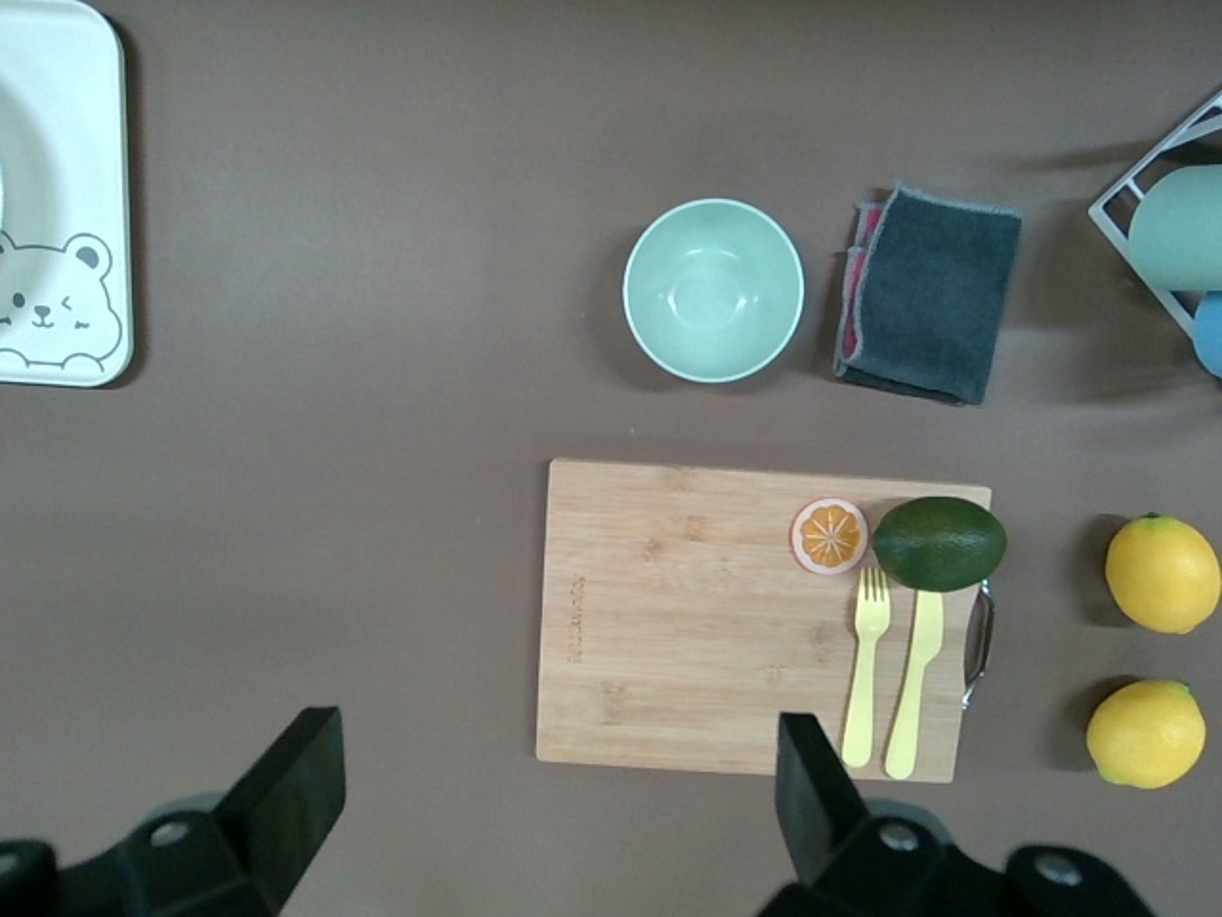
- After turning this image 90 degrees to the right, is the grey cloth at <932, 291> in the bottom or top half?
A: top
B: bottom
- B: bottom
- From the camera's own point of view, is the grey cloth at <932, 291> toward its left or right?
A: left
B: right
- B: right
